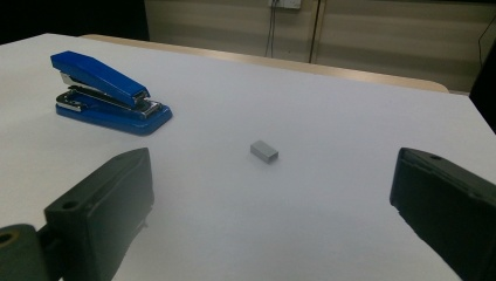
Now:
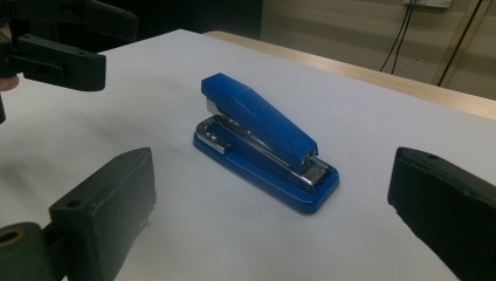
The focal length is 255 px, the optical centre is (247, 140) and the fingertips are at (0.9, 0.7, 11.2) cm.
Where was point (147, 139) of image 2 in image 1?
[10, 117]
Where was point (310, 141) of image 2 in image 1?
[139, 86]
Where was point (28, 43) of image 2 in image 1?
out of view
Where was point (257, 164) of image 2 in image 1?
[108, 113]
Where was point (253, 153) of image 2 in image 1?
[106, 106]
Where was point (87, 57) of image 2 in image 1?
out of view
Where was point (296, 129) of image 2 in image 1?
[128, 79]
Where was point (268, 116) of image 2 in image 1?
[108, 74]
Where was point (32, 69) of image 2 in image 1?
out of view
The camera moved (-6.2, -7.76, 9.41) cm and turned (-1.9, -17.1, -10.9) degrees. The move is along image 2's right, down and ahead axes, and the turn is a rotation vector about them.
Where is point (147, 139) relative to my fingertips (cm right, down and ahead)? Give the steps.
Match in image 1: (10, 117)
Lens distortion: small
Corrected for the turn = (10, 117) rotated by (1.9, 17.1, 10.9) degrees = (130, 83)
Disparity in y = 83 − 139 = -56 px
Pixels from centre = 83 − 140 = -57 px
Depth = (focal length × move down − pixels from centre × move ahead) / disparity = (255 × (-7.76) − (-57) × 9.41) / (-56) = (-1978.8 − (-536.37)) / (-56) = -1442.43 / (-56) = 25.8 cm
Right of the camera = (x − centre x) × depth / focal length = (147 − 247) × 25.8 / 255 = -10.1 cm
Down from the camera = (y − centre y) × depth / focal length = (139 − 140) × 25.8 / 255 = -0.1 cm
From the fingertips = (right, down, depth) − fingertips = (-10.1, -0.1, 25.8) − (0.9, 0.7, 11.2) = (-11.0, -0.8, 14.6) cm
Between the fingers? no
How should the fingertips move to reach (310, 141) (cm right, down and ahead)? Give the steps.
Match in image 1: (139, 86)
Lens distortion: small
Corrected for the turn = (139, 86) rotated by (1.9, 17.1, 10.9) degrees = (232, 70)
Disparity in x = 232 − 310 = -78 px
Pixels from centre = 232 − 247 = -15 px
Depth = (focal length × move right − pixels from centre × move ahead) / disparity = (255 × (-6.2) − (-15) × 9.41) / (-78) = (-1581 − (-141.15)) / (-78) = -1439.85 / (-78) = 18.5 cm
Right of the camera = (x − centre x) × depth / focal length = (310 − 247) × 18.5 / 255 = 4.6 cm
Down from the camera = (y − centre y) × depth / focal length = (141 − 140) × 18.5 / 255 = 0.1 cm
From the fingertips = (right, down, depth) − fingertips = (4.6, 0.1, 18.5) − (0.9, 0.7, 11.2) = (3.7, -0.6, 7.3) cm
Between the fingers? no
